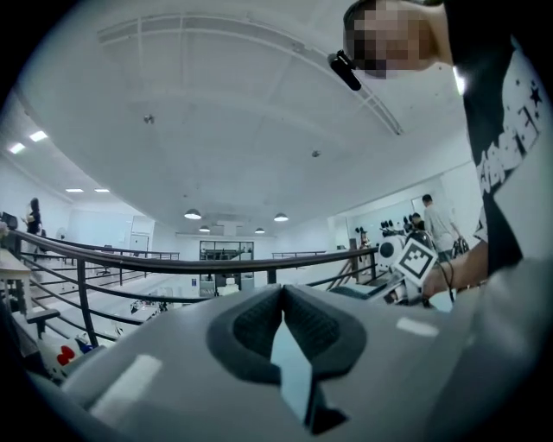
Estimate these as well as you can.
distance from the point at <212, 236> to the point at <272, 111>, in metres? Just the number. 6.59
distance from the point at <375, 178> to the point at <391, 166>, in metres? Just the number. 0.54
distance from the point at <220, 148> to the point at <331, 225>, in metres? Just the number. 4.43
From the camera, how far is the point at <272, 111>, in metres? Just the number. 2.18
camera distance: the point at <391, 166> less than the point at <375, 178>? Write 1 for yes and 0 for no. 1
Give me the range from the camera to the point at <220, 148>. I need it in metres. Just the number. 2.98
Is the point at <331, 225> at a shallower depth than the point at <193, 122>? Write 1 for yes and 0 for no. 0
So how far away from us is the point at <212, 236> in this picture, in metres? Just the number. 6.71
